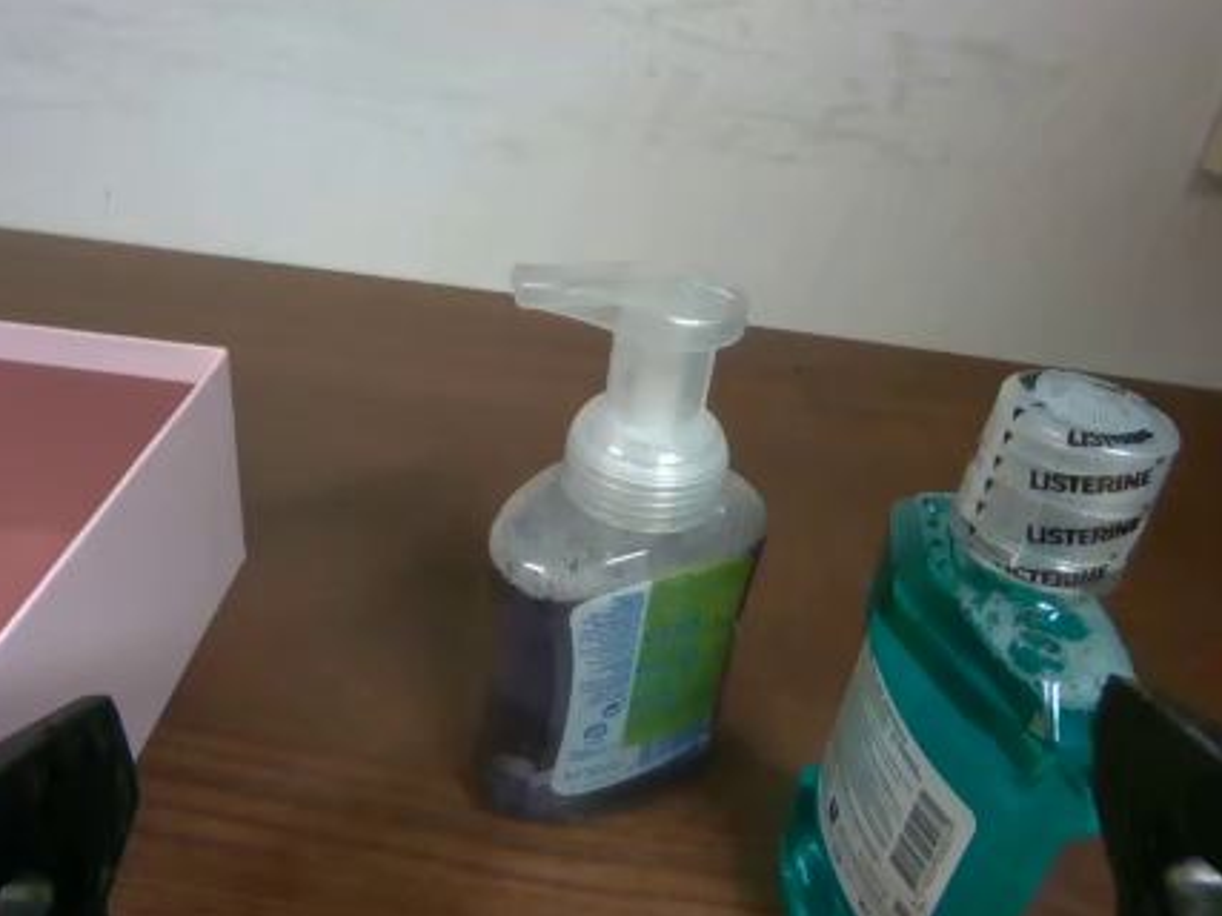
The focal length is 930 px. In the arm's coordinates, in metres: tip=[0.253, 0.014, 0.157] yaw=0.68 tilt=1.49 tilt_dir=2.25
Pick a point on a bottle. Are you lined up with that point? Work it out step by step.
Bottle: pixel (625, 536)
Going straight down, the gripper lands: below the image
Error right in the image ≈ 0.018 m
Error up in the image ≈ 0.121 m
Image right, in the arm's axes = (cos(yaw), sin(yaw)) = (cos(0.68), sin(0.68)) = (0.778, 0.629)
Image up, in the arm's axes = (-sin(yaw), cos(yaw)) = (-0.629, 0.778)
Move = error right × image right + error up × image up = 0.018 × (0.778, 0.629) + 0.121 × (-0.629, 0.778) = (-0.062, 0.105) m
New position = tip + move = (0.253, 0.014) + (-0.062, 0.105) = (0.191, 0.119) m
Distance to move = √((-0.062)² + 0.105²) = 0.122 m
Lined up (within 0.02 m)? 0.122 ≥ 0.02, so no
